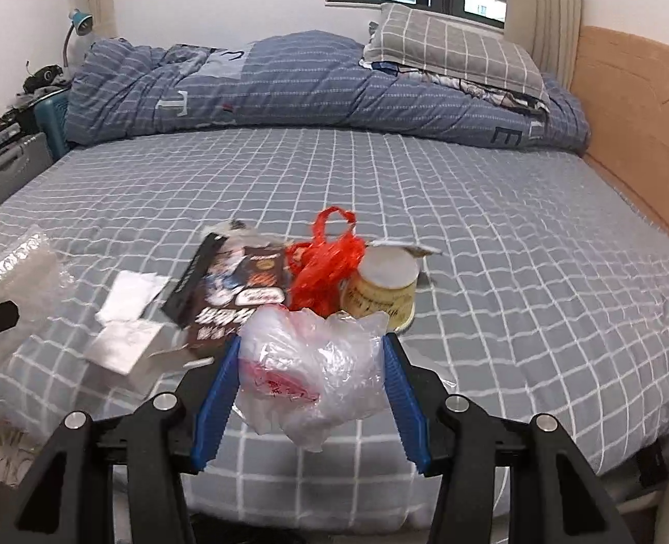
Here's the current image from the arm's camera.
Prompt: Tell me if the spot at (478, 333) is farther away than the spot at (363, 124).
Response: no

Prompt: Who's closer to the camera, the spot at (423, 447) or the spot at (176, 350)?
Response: the spot at (423, 447)

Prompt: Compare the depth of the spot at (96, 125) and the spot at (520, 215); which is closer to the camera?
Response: the spot at (520, 215)

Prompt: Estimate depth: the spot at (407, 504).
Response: about 21.8 centimetres

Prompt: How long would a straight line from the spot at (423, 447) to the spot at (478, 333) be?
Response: about 31.4 centimetres

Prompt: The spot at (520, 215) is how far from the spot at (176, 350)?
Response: about 62.5 centimetres

